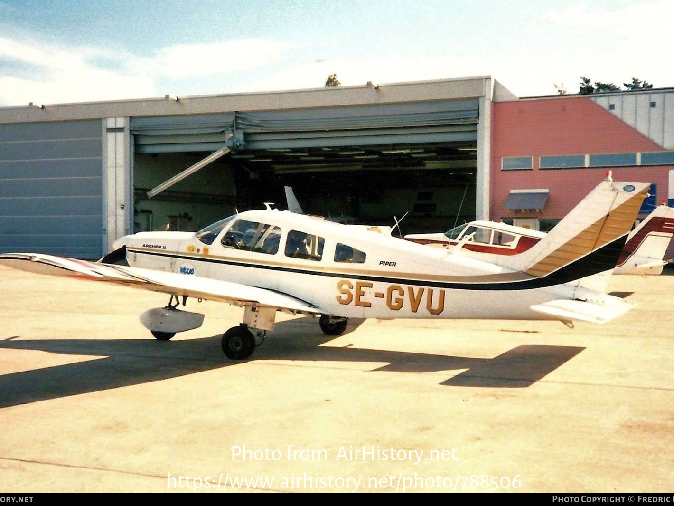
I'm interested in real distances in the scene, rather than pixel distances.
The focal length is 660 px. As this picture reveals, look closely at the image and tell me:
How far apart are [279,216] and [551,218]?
23160mm

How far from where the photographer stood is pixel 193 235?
11.2 metres

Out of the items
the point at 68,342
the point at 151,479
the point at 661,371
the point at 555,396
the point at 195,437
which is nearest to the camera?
the point at 151,479

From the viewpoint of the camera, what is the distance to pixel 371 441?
225 inches

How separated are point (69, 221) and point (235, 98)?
12.4m

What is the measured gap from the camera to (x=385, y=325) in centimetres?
1313

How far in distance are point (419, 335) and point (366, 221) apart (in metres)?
48.3

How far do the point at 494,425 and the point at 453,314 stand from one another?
3.10 m

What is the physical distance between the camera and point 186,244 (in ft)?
36.1

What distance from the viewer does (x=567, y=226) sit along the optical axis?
8.79 m

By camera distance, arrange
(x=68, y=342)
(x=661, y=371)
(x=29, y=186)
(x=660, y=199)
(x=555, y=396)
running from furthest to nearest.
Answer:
(x=29, y=186)
(x=660, y=199)
(x=68, y=342)
(x=661, y=371)
(x=555, y=396)

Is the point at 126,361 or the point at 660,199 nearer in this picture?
the point at 126,361

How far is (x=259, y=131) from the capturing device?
34.3 metres

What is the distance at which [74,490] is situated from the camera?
4.66m

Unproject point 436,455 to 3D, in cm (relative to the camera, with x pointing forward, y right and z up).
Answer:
(534, 81, -164)

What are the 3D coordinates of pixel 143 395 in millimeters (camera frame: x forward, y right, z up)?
(7470, -2188, -1602)

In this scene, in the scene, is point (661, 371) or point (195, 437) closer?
point (195, 437)

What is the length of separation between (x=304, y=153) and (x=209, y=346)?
30756mm

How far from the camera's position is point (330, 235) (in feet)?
32.8

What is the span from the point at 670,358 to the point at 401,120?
77.1 ft

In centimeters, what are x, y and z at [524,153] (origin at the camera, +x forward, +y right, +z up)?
(3112, 886, 469)

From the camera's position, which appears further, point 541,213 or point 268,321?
point 541,213

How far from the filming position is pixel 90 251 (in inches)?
1476
